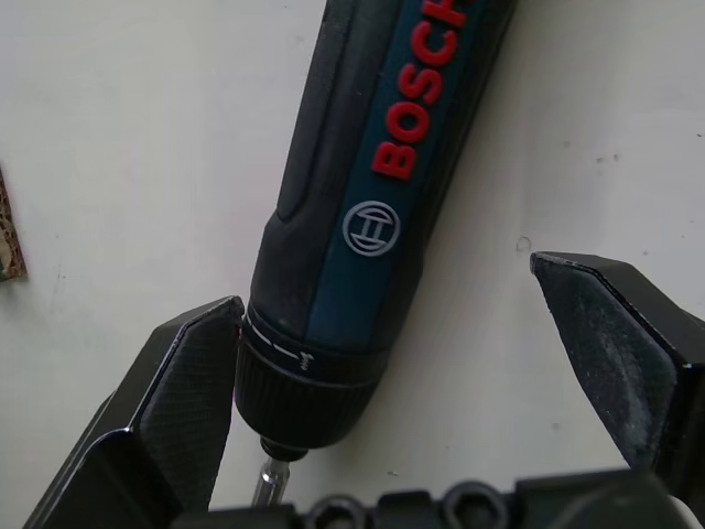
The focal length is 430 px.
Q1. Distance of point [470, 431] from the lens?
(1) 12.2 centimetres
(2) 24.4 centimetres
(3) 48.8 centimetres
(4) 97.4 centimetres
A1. (1) 12.2 centimetres

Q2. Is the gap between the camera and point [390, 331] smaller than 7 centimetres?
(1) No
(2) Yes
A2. (1) No

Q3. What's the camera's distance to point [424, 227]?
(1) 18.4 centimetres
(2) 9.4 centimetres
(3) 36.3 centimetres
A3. (2) 9.4 centimetres

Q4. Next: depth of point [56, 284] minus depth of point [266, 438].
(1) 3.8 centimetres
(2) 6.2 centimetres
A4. (1) 3.8 centimetres

